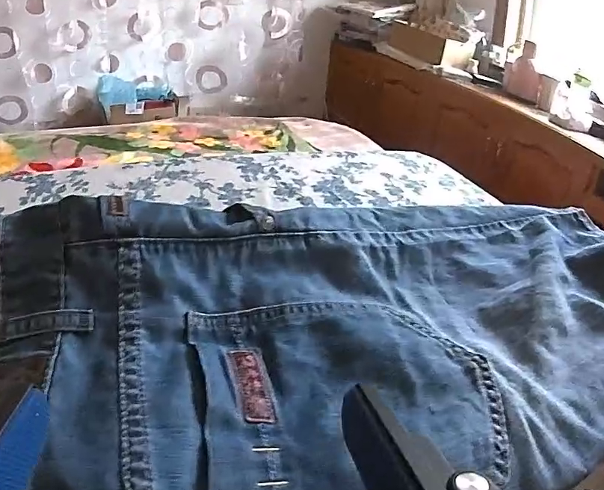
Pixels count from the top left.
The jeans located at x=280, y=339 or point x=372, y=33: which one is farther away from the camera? Point x=372, y=33
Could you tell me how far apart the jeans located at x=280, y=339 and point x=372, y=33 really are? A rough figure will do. 2116 mm
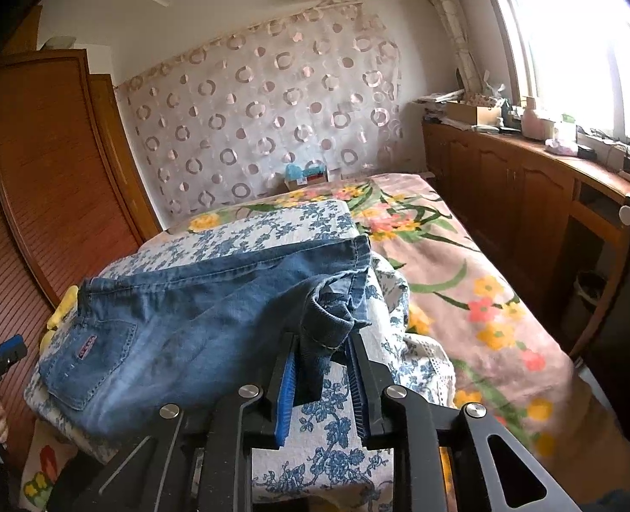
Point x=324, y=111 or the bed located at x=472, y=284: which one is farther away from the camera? Point x=324, y=111
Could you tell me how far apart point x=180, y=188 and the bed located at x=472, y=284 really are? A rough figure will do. 2331 mm
